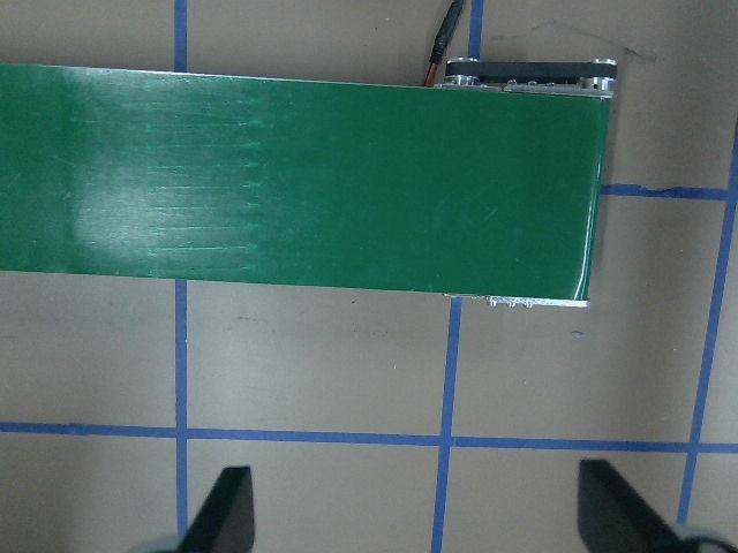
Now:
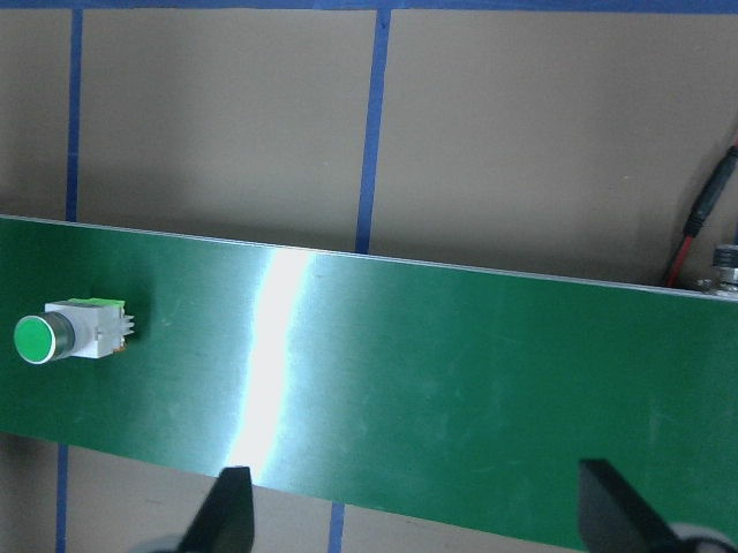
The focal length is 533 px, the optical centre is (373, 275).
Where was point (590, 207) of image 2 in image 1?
[363, 44]
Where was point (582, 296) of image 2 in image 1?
[345, 93]
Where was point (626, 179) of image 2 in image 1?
[387, 19]
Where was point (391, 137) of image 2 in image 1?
out of view
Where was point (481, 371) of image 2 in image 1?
[276, 159]
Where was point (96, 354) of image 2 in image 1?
out of view
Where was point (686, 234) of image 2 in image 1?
[432, 61]
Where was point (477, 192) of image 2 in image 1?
[274, 34]
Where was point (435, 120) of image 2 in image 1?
out of view
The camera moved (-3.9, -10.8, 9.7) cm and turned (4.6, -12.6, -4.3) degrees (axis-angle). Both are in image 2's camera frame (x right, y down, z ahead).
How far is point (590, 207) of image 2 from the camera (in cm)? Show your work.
Match in image 1: (363, 44)
Lens distortion: small
Corrected for the turn = (363, 44) rotated by (-4.6, 12.6, 4.3) degrees = (496, 93)
Shift in y = 93 - 207 = -114 px
Pixels from centre = 93 - 275 = -182 px
Depth = (focal length · move down - pixels from centre · move ahead) / shift = (533 · (-10.8) - (-182) · 9.7) / (-114) = (-5756.4 - (-1765.4)) / (-114) = -3991 / (-114) = 35.0 cm
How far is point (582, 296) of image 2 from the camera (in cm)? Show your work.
Match in image 1: (345, 93)
Lens distortion: small
Corrected for the turn = (345, 93) rotated by (-4.6, 12.6, 4.3) degrees = (474, 140)
Shift in y = 140 - 296 = -156 px
Pixels from centre = 140 - 275 = -135 px
Depth = (focal length · move down - pixels from centre · move ahead) / shift = (533 · (-10.8) - (-135) · 9.7) / (-156) = (-5756.4 - (-1309.5)) / (-156) = -4446.9 / (-156) = 28.5 cm
